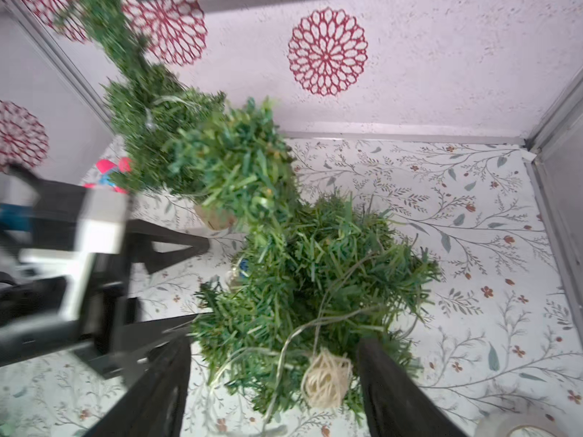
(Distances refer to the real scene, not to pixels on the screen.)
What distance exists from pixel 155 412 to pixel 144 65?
1.172ft

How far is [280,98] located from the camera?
0.635 metres

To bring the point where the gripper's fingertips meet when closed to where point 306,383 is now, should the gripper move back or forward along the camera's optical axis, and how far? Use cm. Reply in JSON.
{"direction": "forward", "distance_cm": 3.4}

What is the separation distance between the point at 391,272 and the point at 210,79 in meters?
0.661

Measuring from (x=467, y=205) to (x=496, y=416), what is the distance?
31.5 centimetres

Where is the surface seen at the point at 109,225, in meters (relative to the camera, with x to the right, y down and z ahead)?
(-0.115, 0.004, 0.146)

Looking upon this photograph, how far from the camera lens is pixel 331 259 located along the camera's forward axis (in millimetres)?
154

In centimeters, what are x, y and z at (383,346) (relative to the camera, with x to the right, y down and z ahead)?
(5.2, 6.8, 14.5)

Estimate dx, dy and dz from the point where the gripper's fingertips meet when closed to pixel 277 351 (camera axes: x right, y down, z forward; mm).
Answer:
(-3, 26, 53)

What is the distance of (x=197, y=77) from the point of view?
2.063ft

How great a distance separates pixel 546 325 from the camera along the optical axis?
1.274 feet

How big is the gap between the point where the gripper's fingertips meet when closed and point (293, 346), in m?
0.054

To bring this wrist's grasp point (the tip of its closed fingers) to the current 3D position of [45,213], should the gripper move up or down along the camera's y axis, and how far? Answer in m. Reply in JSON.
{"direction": "up", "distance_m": 0.052}

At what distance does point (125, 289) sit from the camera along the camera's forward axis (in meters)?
0.198

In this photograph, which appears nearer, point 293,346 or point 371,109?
point 293,346

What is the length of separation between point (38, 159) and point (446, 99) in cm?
106.0

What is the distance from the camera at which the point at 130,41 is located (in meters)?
0.259

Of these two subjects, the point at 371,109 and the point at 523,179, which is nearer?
the point at 523,179

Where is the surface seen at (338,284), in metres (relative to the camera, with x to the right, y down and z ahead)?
(0.028, 0.037, 0.151)

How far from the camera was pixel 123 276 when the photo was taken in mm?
199

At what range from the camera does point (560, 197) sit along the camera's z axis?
0.521m

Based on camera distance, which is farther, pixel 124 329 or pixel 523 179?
pixel 523 179

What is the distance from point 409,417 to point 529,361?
45.1 centimetres

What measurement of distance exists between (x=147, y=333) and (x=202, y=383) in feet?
0.934

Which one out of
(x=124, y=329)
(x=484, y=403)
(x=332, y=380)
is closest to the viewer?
(x=332, y=380)

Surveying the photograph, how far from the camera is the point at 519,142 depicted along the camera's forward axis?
1.881ft

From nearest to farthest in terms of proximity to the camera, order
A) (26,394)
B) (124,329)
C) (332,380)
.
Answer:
(332,380) < (124,329) < (26,394)
